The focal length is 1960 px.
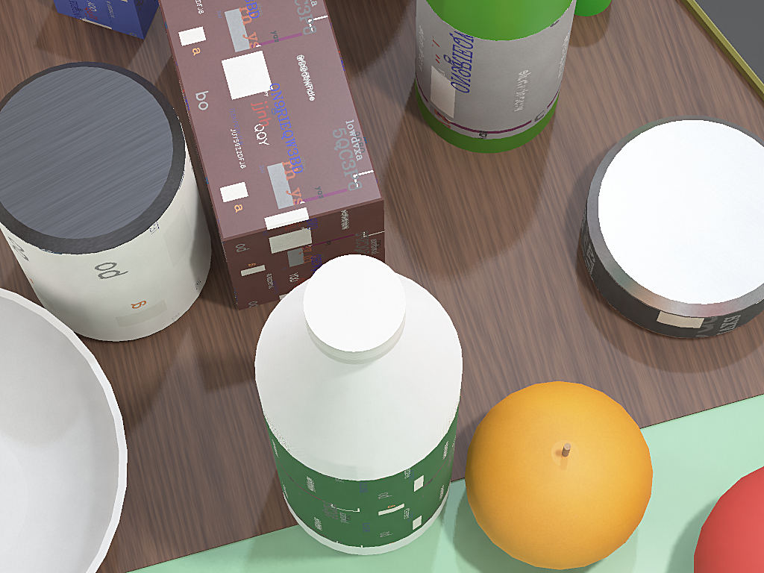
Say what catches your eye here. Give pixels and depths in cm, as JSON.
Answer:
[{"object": "box", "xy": [275, 139], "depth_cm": 72.4}, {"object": "can", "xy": [101, 201], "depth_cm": 68.5}]

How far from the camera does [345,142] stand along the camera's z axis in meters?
0.723

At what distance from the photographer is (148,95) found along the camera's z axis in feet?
2.289

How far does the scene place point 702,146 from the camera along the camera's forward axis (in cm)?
77.1

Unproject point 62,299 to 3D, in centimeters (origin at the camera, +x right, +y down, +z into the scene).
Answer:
(-12.1, 0.5, 73.9)

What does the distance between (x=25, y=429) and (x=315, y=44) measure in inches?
7.43

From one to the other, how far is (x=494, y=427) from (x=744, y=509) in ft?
0.310

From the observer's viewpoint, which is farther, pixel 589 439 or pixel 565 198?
pixel 565 198

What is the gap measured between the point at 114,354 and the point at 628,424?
20.9cm

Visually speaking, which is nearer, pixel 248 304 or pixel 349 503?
pixel 349 503

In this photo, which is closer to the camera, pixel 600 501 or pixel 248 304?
pixel 600 501

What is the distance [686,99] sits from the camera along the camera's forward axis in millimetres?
816

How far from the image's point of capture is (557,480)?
698mm

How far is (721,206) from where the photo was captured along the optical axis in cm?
76.2

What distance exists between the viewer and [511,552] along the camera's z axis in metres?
0.719

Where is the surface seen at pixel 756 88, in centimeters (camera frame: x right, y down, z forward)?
(15.5, -8.2, 81.3)

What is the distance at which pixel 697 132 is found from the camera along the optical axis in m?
0.773

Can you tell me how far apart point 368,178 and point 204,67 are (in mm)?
77
